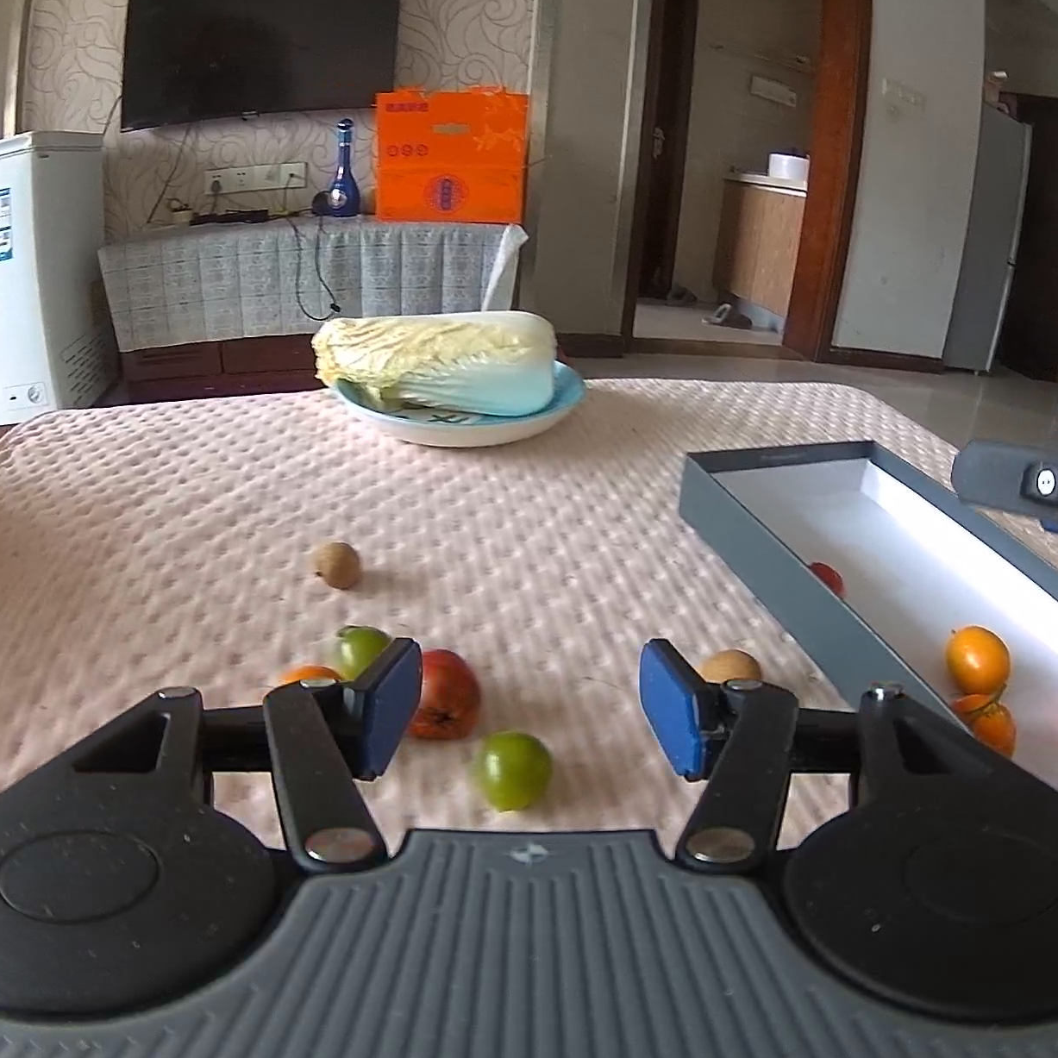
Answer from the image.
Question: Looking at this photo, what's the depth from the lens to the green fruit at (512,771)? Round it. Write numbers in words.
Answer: twenty-one centimetres

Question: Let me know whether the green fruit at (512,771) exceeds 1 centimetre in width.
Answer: yes

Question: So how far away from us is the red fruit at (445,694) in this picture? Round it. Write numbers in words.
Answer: twenty-three centimetres

